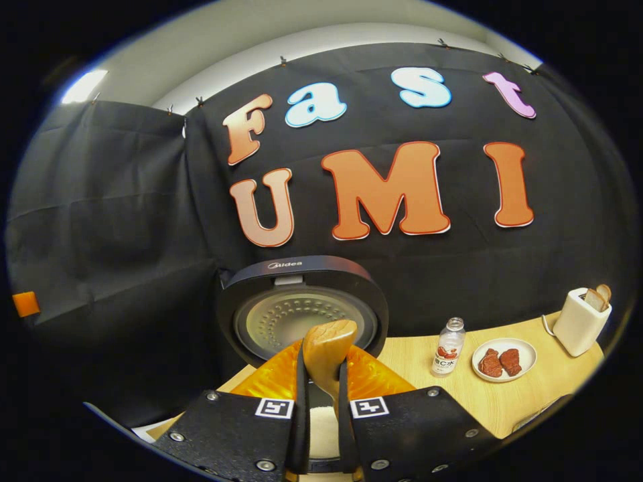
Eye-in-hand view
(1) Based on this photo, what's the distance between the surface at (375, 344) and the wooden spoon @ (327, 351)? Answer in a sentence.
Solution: That's roughly 234 mm.
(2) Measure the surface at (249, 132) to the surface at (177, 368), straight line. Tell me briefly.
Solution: Best guess: 1179 mm.
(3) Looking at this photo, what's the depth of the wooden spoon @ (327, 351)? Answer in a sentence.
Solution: The depth is 97 mm.
